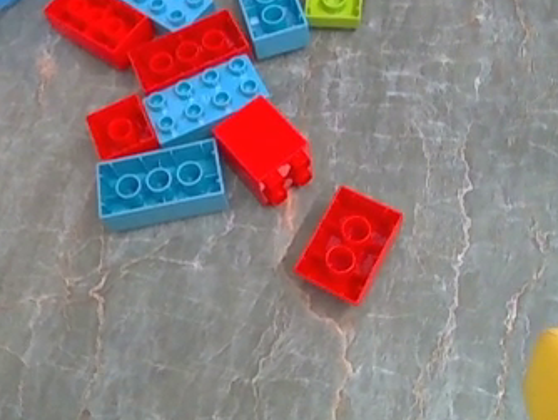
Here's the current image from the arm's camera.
1. For the long blue brick at (186, 111) to come late in a sideways sweep across the picture, which side should the sweep start on, right or left?
right
2. If I tell someone standing where the camera is to look left of the slanted blue brick at (174, 183) to find the red lego at (350, 246), is that correct advice?
no
3. If the box drawn around the red lego at (350, 246) is expanded until it covers the long blue brick at (186, 111) too, which vertical edge of the box stays where it was, the left or right one?
right
4. Measuring in pixels up from the bottom edge of the photo, is the slanted blue brick at (174, 183) at a greater height than the long blue brick at (186, 111)?
no
